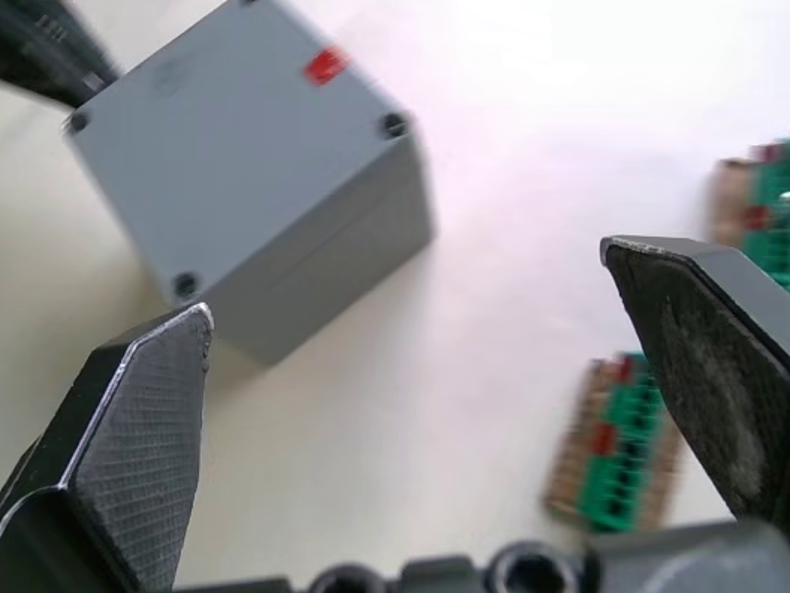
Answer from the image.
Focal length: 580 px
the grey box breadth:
7 cm
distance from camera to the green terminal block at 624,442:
15 cm
